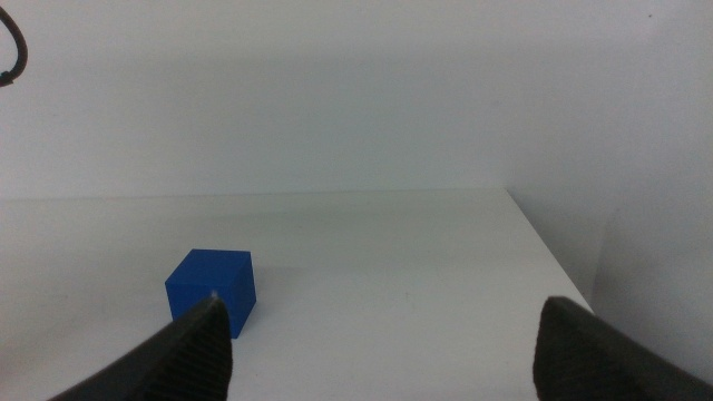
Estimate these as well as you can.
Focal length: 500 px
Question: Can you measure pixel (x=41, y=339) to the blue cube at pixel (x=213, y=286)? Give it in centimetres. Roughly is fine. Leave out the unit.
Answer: 14

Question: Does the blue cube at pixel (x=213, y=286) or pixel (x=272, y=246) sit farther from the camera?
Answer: pixel (x=272, y=246)

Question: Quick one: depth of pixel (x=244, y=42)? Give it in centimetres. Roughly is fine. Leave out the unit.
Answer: 58

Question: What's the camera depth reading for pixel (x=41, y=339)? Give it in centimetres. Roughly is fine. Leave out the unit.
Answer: 39

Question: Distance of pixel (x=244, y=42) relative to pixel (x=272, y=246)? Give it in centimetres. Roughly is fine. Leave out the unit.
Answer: 24

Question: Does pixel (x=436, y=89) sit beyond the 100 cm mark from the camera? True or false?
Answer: false

